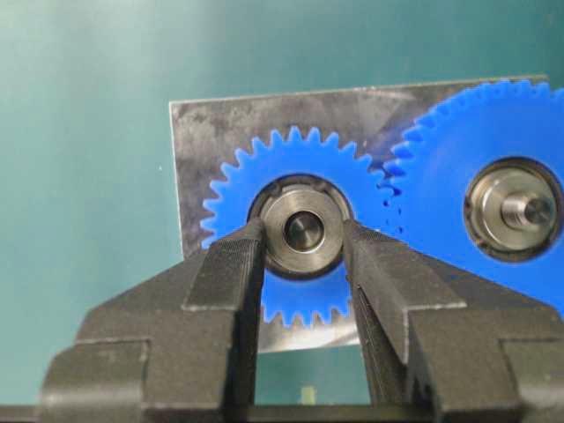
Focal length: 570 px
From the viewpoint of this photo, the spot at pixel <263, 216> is 7.2 in away.
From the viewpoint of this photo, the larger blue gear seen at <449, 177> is 7.2 in away.
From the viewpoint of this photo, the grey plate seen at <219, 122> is 8.5 in away.
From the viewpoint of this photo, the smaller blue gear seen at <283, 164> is 7.1 in away.
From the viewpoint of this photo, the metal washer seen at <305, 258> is 6.8 in away.
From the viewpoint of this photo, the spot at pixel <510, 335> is 3.2 in away.
